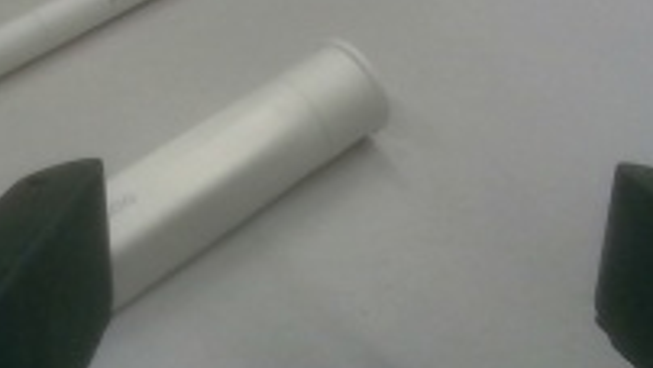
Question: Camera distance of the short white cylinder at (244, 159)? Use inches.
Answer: 6.3 inches

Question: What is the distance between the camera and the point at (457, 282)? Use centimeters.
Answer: 16.1 centimeters

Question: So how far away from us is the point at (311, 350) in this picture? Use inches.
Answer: 6.0 inches

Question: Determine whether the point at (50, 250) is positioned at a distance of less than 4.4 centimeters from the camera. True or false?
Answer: false

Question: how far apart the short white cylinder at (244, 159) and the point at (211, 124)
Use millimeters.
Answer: 12 millimeters

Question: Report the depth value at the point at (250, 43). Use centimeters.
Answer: 21.1 centimeters

